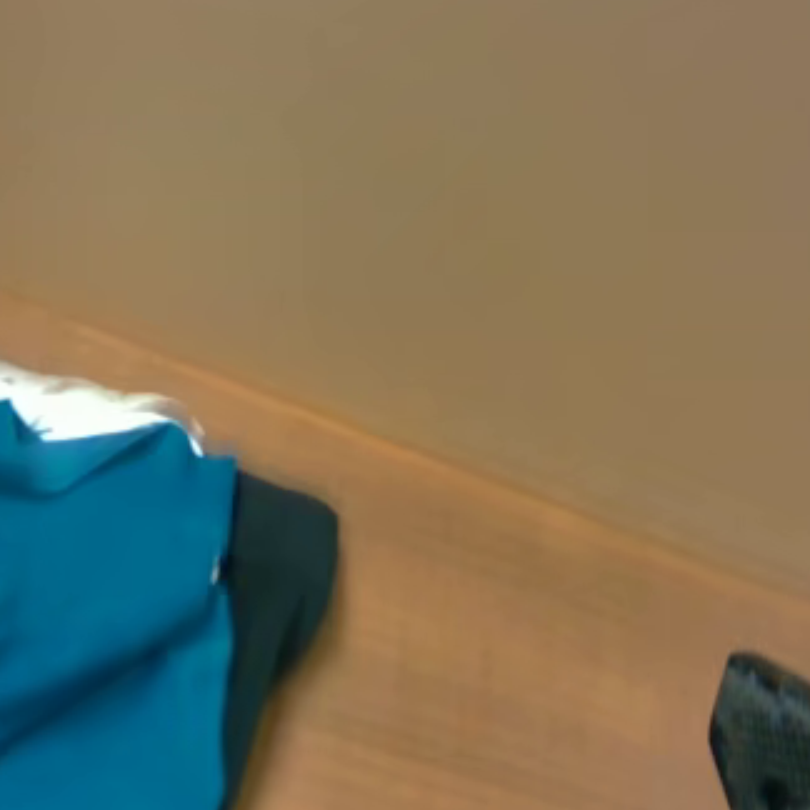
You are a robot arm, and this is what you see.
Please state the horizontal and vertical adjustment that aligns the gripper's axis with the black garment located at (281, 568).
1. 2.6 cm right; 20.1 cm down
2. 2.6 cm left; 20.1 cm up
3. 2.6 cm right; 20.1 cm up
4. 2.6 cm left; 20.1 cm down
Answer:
4
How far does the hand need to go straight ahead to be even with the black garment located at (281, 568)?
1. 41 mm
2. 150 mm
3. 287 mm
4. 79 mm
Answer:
3
